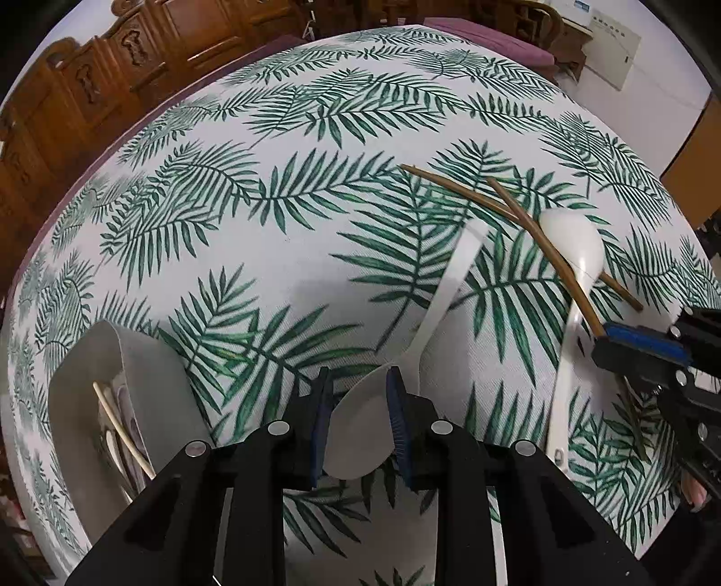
pixel of the grey metal tray: 148,388
the spot at pixel 450,310 z distance from camera: 140 mm
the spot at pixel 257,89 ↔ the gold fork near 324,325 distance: Gold fork not found
pixel of the long white spoon: 444,293
